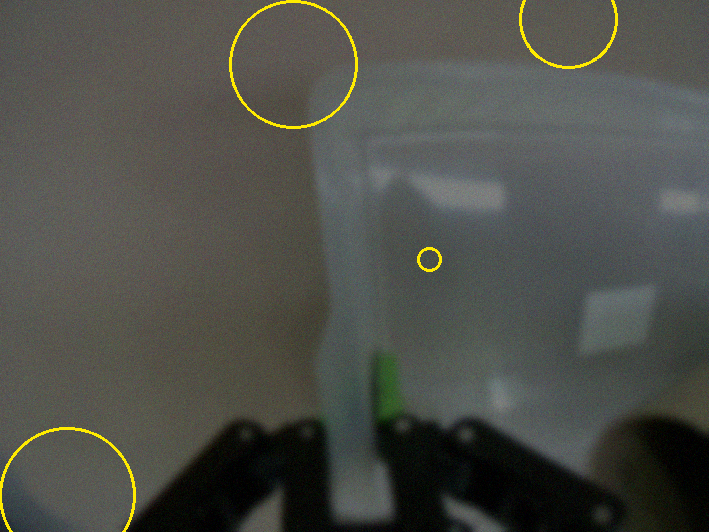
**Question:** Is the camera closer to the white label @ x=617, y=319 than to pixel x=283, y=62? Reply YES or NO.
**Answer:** NO

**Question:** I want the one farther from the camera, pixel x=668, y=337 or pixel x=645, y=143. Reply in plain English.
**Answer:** The farther one is pixel x=668, y=337.

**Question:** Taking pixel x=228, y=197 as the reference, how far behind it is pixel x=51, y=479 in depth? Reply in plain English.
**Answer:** 101 mm behind.

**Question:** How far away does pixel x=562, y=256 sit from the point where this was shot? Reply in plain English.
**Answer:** 185 mm, roughly.

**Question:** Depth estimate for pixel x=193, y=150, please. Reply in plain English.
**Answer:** Estimated at 181 mm.

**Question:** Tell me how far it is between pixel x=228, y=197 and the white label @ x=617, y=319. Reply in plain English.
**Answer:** About 220 mm.

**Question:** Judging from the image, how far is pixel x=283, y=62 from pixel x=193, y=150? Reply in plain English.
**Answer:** About 61 mm, straight-line.

